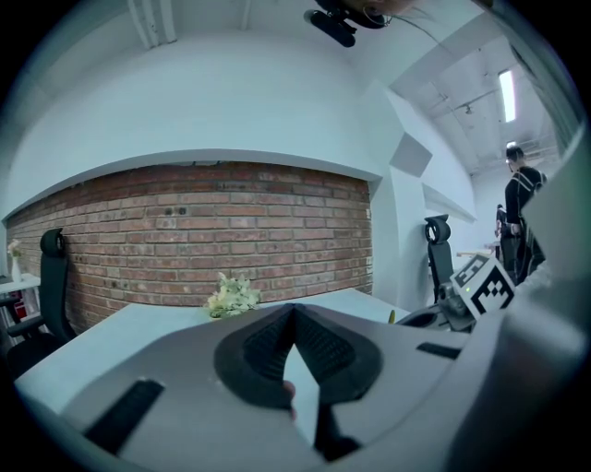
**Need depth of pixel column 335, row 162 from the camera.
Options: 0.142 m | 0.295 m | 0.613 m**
0.613 m

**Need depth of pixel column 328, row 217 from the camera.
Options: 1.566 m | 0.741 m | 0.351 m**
0.741 m

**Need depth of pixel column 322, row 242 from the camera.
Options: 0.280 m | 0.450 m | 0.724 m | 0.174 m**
0.724 m

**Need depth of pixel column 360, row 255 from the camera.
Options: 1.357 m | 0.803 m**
0.803 m

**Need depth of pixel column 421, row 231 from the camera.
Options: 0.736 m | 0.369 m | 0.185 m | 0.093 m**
0.736 m

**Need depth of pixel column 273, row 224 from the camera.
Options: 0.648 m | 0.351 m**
0.648 m

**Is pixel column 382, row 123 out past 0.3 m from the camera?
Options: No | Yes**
Yes

